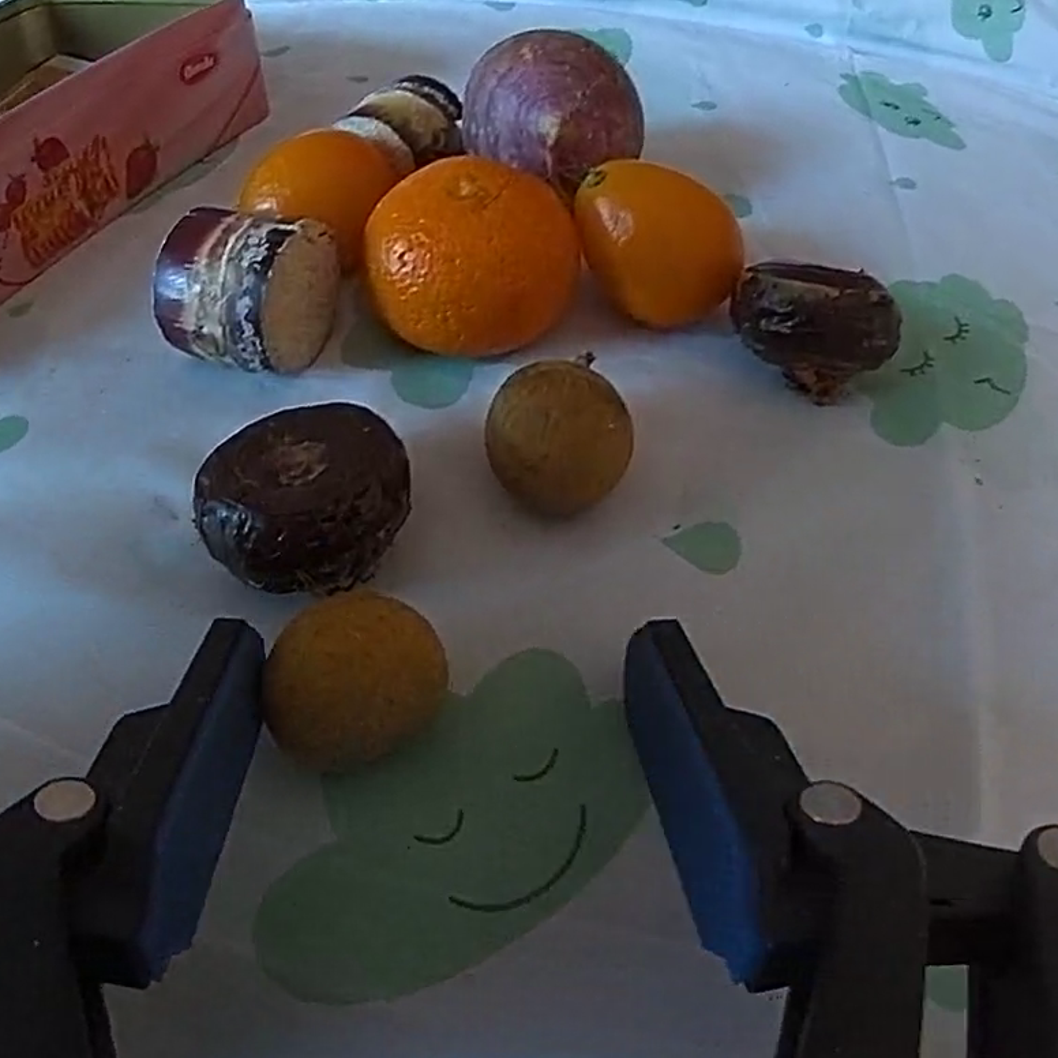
Prompt: What's the actual width across the yellow fruit?
Response: 2.7 cm

Prompt: Give me the range from the camera to the yellow fruit.
Response: 10.9 cm

